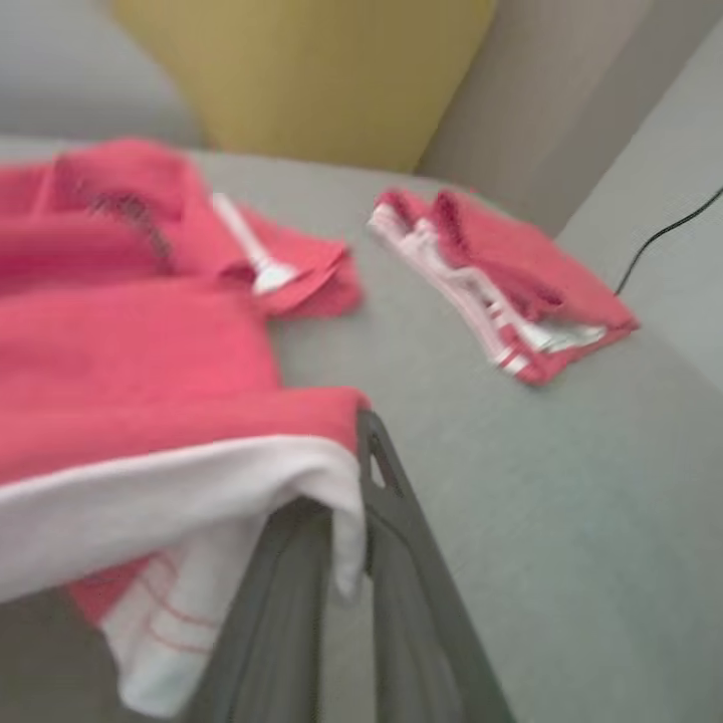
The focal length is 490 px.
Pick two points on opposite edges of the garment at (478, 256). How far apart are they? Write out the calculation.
Physical size ≈ 16.8 cm
Edge pixels: (414, 194), (582, 357)
Size in the image = √((582 − 414)² + (357 − 194)²) = 234 px
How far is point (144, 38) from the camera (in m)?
0.64
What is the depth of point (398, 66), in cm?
57.0
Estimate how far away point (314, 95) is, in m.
0.54
